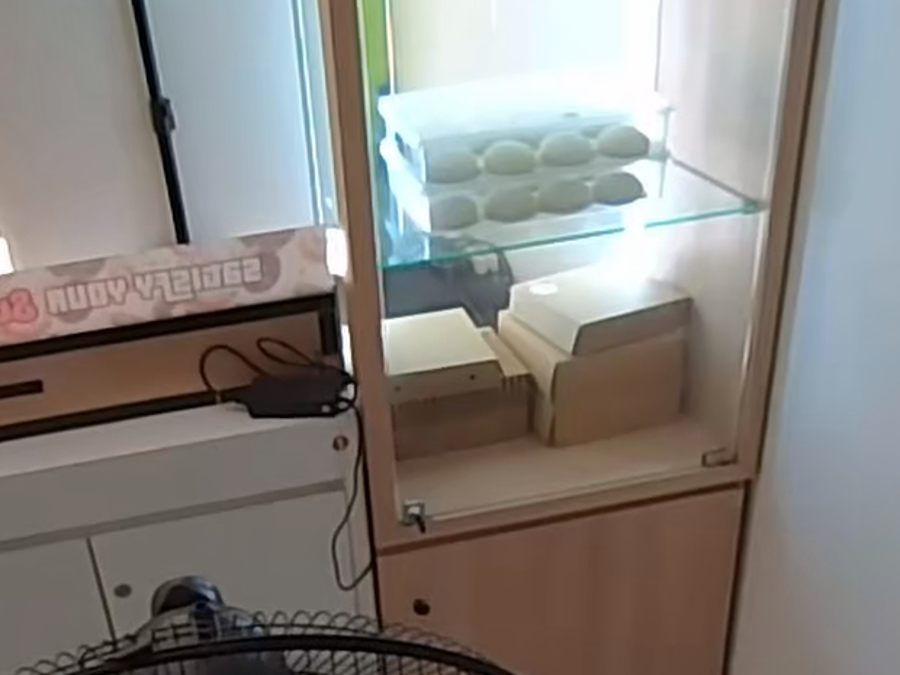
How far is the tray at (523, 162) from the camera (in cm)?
154.4
